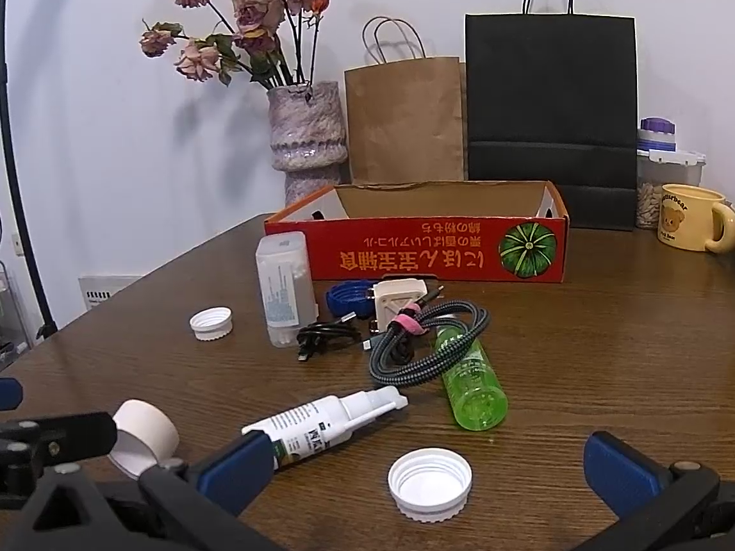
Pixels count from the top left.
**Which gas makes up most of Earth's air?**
Nitrogen.

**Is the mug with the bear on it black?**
No, the mug with the bear is yellow.

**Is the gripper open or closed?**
It's open.

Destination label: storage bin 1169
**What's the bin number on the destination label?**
1169

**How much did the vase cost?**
Can't tell from the photo.

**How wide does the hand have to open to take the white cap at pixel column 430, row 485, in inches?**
1.6 inches

